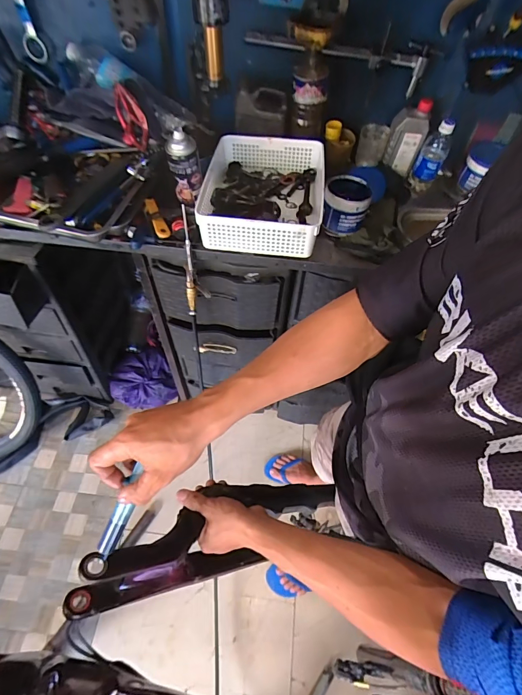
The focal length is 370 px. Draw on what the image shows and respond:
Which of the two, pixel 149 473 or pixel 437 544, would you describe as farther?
pixel 149 473

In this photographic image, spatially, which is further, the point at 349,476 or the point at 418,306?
the point at 349,476

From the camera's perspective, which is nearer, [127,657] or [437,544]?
[437,544]

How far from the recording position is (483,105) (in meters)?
0.879

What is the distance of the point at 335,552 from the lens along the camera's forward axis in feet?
1.348

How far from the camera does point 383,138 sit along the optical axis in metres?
0.911

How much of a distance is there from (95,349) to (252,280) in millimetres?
850

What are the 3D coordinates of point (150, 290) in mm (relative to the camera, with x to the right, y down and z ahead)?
(-280, -144, 930)

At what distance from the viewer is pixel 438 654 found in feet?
1.025

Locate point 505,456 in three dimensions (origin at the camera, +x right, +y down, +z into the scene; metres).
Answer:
(0.156, 0.070, 0.233)

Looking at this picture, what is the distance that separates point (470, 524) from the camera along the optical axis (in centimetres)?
26.0

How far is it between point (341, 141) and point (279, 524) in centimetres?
87.3

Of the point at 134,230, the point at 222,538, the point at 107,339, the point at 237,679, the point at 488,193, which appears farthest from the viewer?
the point at 107,339

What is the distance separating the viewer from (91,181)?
0.756 meters

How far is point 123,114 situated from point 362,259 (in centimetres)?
59.1

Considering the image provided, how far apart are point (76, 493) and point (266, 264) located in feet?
3.673

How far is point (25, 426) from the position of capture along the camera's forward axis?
128.9cm

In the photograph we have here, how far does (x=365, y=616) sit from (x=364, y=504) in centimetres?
15.1

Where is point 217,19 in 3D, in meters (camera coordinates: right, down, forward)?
(-0.069, -0.516, 0.573)

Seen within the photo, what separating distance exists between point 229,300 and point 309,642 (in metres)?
1.075

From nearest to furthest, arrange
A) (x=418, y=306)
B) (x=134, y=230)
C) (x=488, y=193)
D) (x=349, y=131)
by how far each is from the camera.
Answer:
1. (x=488, y=193)
2. (x=418, y=306)
3. (x=134, y=230)
4. (x=349, y=131)

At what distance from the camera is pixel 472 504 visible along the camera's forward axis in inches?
10.28

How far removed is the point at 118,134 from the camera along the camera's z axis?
792mm
